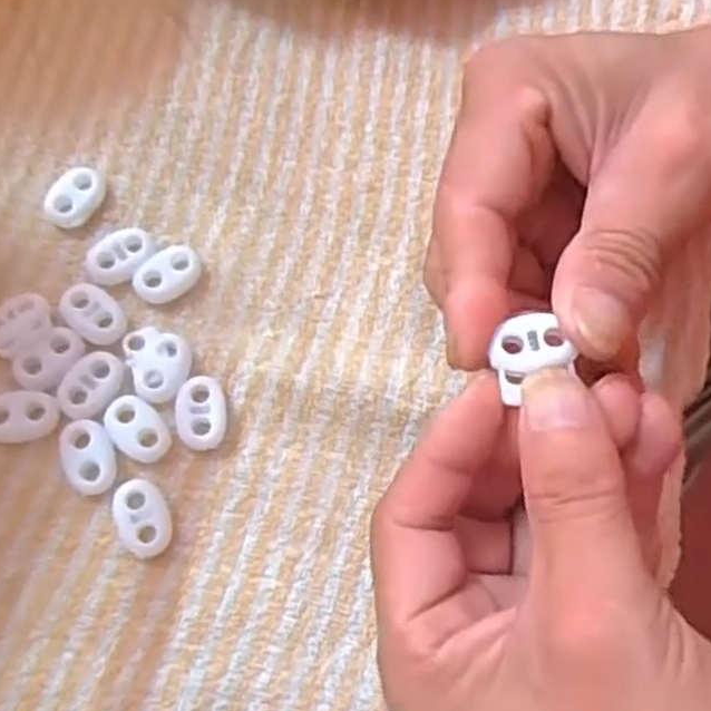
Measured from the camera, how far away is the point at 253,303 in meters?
0.274

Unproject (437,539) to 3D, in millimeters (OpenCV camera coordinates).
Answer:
(20, 45, 213)

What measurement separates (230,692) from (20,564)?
7.0 cm

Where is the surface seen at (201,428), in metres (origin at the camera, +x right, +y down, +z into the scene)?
(-0.046, 0.022, 0.258)

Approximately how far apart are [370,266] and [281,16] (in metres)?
0.104

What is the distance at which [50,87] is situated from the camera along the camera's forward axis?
0.295 metres

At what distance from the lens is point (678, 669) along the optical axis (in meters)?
0.170

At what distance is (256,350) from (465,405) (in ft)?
0.265

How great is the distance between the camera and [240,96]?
30.1cm

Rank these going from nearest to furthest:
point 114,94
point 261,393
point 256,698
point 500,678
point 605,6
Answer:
point 500,678 → point 256,698 → point 261,393 → point 114,94 → point 605,6

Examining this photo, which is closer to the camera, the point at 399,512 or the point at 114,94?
the point at 399,512

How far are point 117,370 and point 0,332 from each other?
38 mm

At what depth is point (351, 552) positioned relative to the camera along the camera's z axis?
25.4 cm

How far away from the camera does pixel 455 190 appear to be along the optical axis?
22.1cm

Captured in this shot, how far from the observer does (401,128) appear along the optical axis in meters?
0.303

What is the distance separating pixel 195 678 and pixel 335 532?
0.056 metres

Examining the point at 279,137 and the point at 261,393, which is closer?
the point at 261,393

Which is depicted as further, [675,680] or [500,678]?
[500,678]

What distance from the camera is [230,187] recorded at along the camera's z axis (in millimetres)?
289

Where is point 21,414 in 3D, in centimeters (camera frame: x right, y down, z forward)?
(-9.9, 1.7, 25.2)

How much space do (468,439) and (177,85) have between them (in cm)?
17.1

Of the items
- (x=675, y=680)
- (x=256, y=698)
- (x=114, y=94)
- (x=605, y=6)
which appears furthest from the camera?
(x=605, y=6)

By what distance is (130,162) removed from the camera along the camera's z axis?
0.290 m
